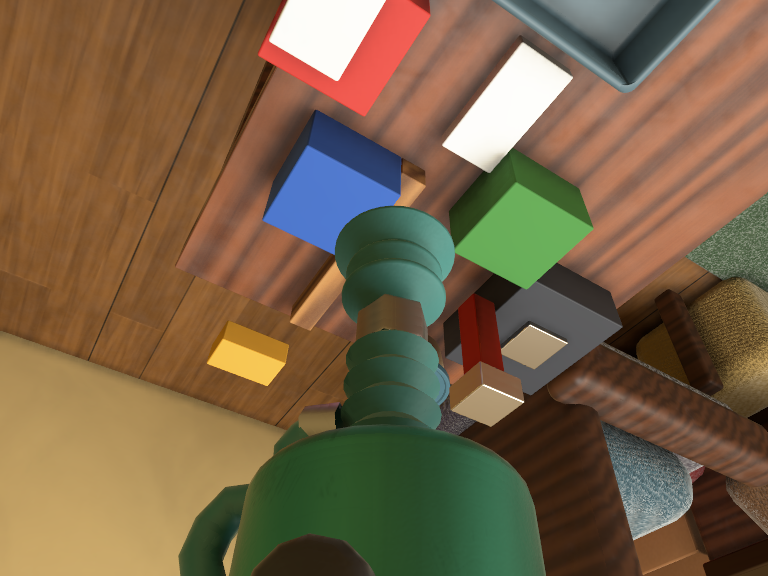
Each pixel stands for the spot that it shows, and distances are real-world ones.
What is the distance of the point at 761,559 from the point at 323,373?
4.537ft

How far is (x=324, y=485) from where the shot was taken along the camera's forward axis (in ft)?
0.219

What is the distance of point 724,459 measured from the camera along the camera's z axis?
1.288 meters

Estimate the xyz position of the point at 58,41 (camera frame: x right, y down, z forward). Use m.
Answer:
(-0.722, -0.547, 1.328)

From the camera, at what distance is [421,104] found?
0.576m

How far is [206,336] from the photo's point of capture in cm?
199.6

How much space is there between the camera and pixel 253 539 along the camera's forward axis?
68mm

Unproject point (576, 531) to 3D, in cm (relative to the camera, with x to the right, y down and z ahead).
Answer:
(32.7, 41.4, 101.8)

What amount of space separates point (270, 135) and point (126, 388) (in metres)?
1.784

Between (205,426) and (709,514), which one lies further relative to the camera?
(205,426)

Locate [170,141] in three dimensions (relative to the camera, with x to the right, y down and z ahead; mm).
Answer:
(-533, -365, 1493)

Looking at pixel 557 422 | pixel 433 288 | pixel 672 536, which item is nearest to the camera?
pixel 433 288

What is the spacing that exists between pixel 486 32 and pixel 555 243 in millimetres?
211

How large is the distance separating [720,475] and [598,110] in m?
1.601

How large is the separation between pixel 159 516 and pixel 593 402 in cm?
144.0

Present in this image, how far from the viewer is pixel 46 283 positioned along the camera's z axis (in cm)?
184.6

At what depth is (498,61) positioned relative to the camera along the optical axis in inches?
21.46

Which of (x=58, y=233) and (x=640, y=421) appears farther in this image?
(x=58, y=233)

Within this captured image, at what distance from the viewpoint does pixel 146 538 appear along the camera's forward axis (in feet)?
6.061

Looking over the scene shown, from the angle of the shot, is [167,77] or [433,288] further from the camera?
[167,77]

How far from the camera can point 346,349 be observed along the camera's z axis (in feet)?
6.634

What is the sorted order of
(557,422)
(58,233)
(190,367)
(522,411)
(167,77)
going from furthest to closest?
(190,367)
(58,233)
(167,77)
(522,411)
(557,422)

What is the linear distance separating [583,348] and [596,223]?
6.10 inches
